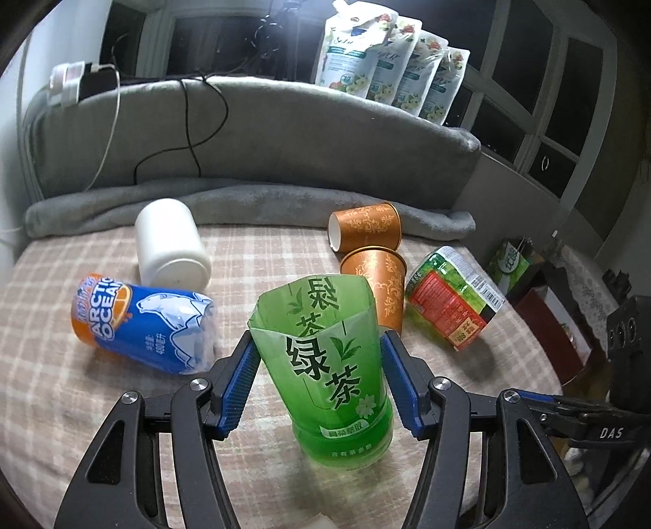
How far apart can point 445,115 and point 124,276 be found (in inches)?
25.59

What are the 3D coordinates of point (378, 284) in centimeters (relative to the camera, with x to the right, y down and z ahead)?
(5.2, 1.2, 22.1)

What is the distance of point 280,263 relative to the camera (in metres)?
0.301

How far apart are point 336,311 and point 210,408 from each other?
0.063 m

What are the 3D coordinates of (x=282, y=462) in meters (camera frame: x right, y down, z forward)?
(-0.027, 0.140, 0.142)

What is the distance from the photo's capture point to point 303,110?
28.8cm

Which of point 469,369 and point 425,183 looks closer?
point 469,369

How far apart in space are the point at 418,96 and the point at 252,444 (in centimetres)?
60.5

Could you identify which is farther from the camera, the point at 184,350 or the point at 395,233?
the point at 395,233

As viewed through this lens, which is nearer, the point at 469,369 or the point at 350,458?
the point at 350,458

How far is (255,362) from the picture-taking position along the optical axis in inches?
4.30

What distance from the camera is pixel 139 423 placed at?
0.053 meters

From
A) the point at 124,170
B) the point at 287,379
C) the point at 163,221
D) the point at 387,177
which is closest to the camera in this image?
the point at 287,379

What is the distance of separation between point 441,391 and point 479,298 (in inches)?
7.29

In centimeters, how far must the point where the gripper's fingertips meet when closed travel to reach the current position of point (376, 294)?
9.8

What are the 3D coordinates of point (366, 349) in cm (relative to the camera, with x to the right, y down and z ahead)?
(1.9, 3.3, 9.9)

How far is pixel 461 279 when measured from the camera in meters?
0.226

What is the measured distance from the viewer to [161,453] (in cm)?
11.8

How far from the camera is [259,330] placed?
0.332 feet

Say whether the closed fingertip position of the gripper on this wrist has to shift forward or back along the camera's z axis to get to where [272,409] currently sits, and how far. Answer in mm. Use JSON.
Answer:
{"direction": "forward", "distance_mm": 42}

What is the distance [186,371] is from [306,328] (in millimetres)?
108

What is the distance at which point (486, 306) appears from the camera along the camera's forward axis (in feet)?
0.683

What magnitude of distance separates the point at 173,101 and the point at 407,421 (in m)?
0.384

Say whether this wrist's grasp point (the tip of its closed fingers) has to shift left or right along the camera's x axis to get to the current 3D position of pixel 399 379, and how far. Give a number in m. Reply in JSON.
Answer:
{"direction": "right", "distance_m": 0.030}

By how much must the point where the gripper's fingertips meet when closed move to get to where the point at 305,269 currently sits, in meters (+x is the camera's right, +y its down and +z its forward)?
(-0.018, -0.036, 0.172)

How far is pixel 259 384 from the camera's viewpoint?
18.7 centimetres

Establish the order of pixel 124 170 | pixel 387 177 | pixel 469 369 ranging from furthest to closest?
1. pixel 387 177
2. pixel 124 170
3. pixel 469 369
